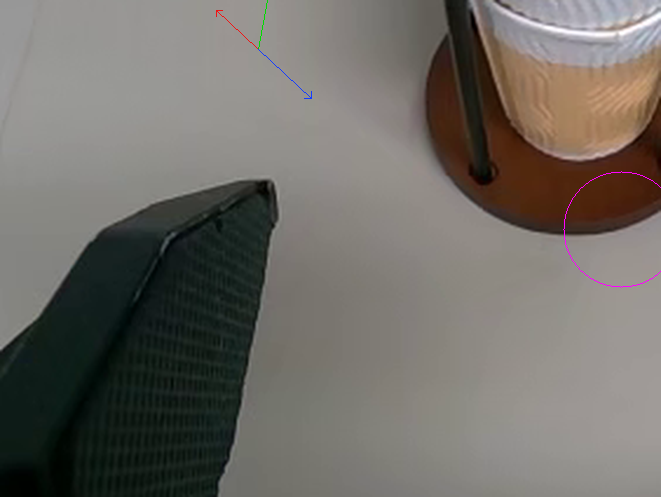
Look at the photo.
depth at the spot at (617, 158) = 300 mm
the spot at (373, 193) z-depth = 324 mm
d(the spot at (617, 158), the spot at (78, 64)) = 208 mm
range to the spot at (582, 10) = 213 mm
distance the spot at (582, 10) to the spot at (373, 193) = 126 mm
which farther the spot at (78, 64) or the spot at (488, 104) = the spot at (78, 64)
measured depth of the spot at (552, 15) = 219 mm
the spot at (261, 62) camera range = 352 mm
